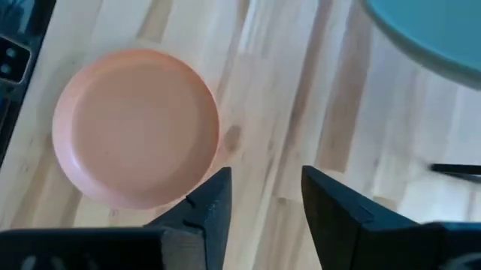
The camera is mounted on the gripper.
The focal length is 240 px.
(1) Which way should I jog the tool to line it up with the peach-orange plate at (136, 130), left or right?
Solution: I'd say left.
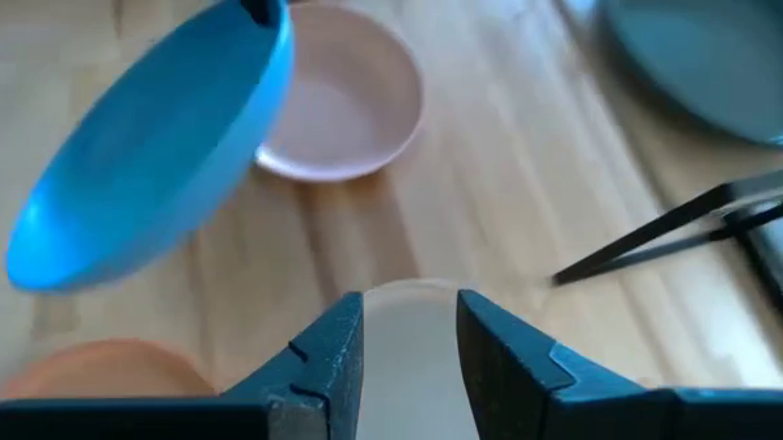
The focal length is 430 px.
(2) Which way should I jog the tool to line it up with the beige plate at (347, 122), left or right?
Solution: I'd say left.
